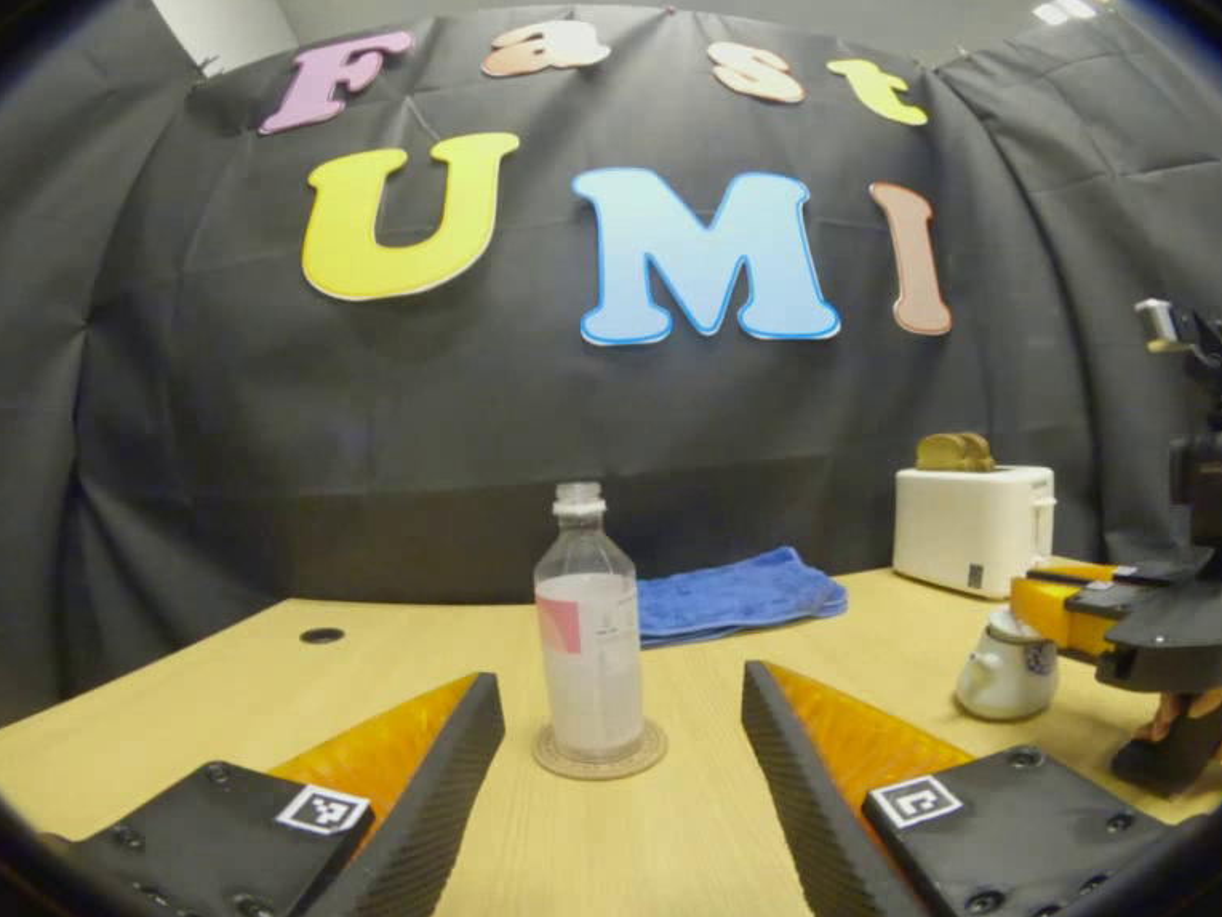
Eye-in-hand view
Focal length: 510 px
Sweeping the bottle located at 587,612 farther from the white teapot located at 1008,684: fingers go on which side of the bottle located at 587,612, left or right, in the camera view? Right.
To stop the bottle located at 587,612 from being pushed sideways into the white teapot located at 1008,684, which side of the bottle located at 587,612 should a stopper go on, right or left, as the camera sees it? Right.
